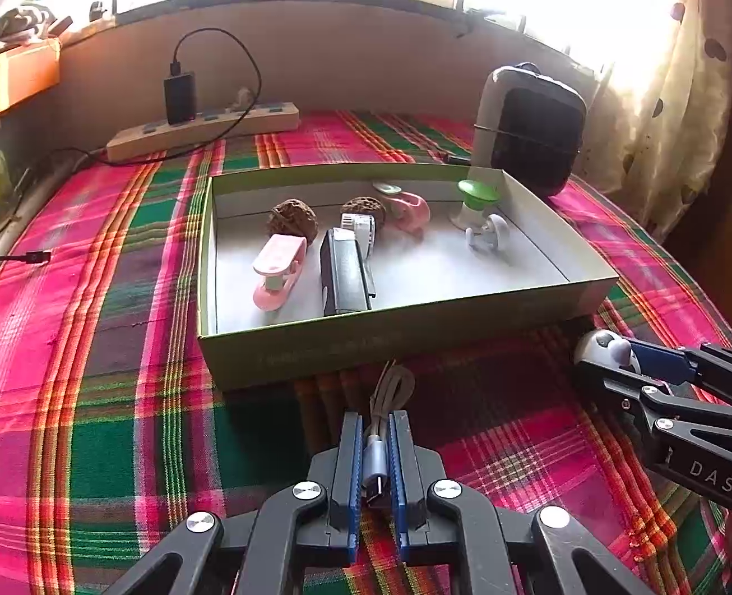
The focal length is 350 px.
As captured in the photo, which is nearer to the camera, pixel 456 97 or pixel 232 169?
pixel 232 169

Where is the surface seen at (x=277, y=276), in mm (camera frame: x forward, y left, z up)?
(164, 43, 10)

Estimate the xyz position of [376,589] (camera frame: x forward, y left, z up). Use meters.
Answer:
(0.087, -0.003, -0.099)

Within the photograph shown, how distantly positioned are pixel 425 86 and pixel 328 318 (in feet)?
1.842

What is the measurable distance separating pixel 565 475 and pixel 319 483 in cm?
11.7

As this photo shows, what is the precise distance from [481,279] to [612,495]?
15.2 centimetres

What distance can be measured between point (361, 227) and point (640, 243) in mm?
380

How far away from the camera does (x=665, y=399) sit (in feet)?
0.316

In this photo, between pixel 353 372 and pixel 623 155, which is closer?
pixel 353 372

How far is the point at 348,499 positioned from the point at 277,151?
0.356 metres

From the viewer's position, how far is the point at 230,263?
19.6 centimetres

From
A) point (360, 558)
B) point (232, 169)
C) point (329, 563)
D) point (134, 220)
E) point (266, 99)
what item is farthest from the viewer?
point (266, 99)

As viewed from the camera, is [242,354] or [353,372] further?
[353,372]

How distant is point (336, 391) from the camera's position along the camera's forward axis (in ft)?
0.477

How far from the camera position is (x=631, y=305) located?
22.8cm

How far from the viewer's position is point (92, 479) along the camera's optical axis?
0.096 meters

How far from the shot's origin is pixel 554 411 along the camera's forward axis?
0.487 ft

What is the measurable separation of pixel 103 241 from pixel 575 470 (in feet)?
1.095

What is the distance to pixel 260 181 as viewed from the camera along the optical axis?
0.735ft

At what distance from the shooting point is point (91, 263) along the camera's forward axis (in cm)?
19.0

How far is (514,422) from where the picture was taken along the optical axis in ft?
0.467

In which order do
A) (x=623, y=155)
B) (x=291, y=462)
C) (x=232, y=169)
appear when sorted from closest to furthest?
(x=291, y=462) < (x=232, y=169) < (x=623, y=155)

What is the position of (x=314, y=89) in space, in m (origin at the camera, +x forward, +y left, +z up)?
(0.479, 0.082, 0.336)
